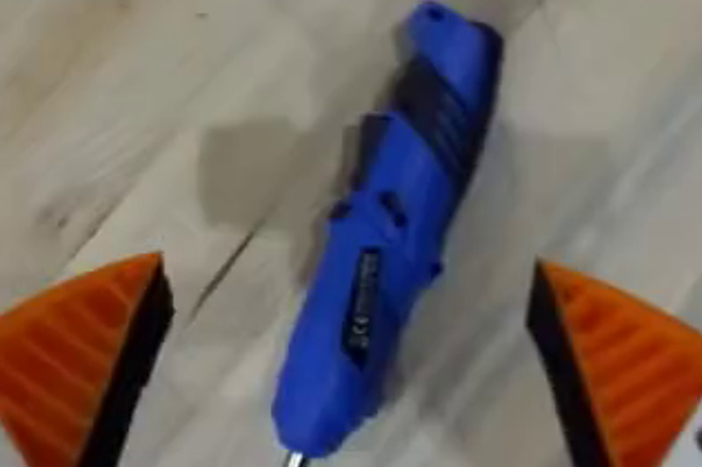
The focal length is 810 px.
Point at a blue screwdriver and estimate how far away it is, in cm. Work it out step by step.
Position in the image: (420, 138)
Edges: (313, 459), (460, 16)
Span in pixels = √((460 − 313)² + (459 − 16)²) = 467 px
Real span ≈ 20.6 cm
Depth = focal length × real span ÷ span in pixels = 810 × 20.6 ÷ 467 = 35.7 cm
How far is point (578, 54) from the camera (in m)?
0.389
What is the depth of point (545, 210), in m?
0.393
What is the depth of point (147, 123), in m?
0.390
